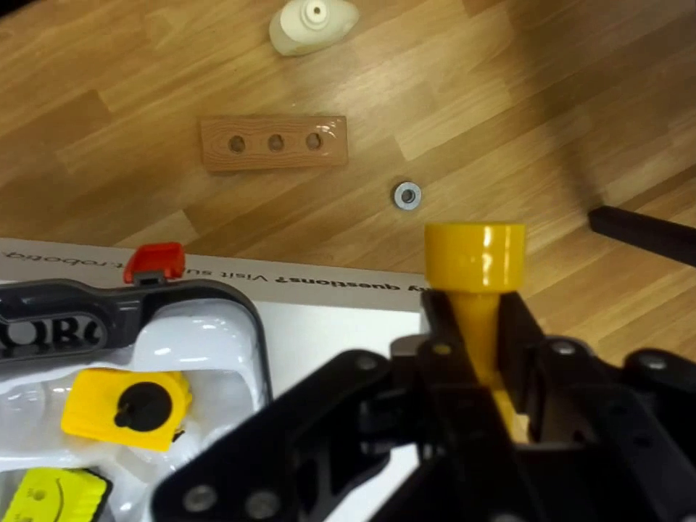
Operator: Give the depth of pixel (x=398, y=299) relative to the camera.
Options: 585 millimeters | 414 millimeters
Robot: 414 millimeters
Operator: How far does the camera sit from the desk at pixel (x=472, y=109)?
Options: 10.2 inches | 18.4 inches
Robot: 18.4 inches
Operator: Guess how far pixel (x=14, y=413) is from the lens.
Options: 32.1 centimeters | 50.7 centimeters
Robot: 32.1 centimeters
